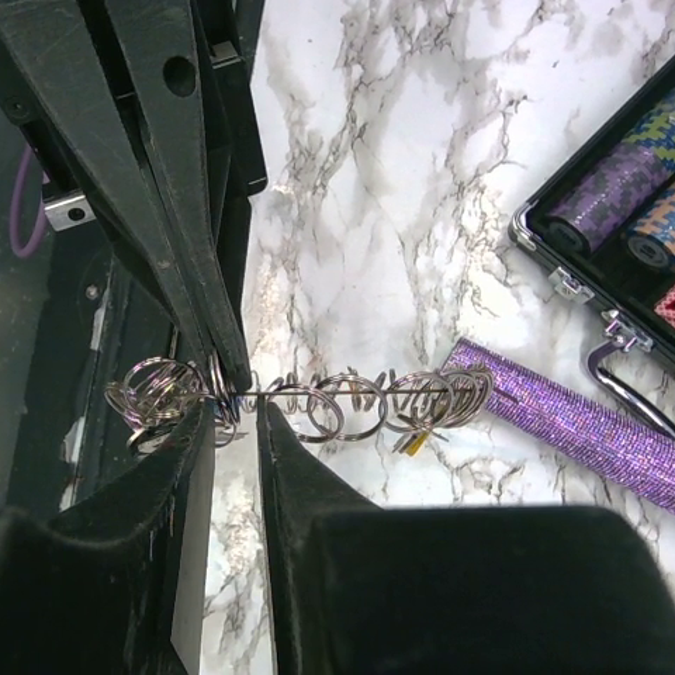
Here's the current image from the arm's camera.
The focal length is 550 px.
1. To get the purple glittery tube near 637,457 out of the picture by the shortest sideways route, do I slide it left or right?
Right
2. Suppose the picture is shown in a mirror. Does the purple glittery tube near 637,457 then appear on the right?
No
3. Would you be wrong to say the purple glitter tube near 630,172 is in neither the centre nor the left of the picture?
No
